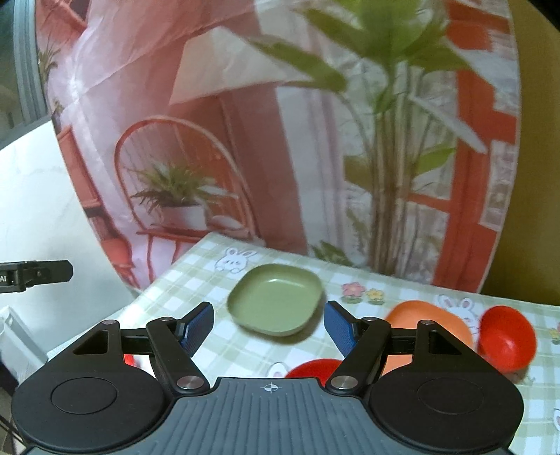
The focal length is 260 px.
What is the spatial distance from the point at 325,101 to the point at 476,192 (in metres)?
0.279

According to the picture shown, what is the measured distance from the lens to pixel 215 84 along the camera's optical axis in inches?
15.47

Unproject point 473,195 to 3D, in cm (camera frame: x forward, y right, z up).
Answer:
(32.2, 32.5, 8.2)

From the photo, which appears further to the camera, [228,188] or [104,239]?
[104,239]

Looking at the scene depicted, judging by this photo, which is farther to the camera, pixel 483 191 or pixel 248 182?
pixel 248 182

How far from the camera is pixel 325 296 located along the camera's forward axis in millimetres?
447

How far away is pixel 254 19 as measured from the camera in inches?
11.54

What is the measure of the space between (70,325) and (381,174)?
1.443 m

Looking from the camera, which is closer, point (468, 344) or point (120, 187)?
point (468, 344)

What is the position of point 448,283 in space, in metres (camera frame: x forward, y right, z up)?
(0.429, 0.352, -0.072)

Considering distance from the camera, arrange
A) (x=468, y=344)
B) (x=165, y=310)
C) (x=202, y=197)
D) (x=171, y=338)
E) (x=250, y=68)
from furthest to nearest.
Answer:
(x=202, y=197) > (x=165, y=310) > (x=250, y=68) > (x=468, y=344) > (x=171, y=338)

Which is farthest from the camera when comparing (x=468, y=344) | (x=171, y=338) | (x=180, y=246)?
(x=180, y=246)

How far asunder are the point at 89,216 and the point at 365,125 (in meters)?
0.954

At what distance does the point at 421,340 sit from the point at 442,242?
1.366 ft

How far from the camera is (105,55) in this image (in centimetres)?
40.4

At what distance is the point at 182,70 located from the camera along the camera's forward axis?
390mm

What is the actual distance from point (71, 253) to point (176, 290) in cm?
80.7

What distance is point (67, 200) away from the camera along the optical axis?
85.9 cm

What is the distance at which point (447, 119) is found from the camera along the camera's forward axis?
282 mm

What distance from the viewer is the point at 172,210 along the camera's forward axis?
683 millimetres

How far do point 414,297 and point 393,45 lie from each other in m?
0.404

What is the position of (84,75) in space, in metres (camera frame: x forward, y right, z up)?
(0.456, -0.486, 0.450)

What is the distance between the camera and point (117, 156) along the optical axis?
598 mm
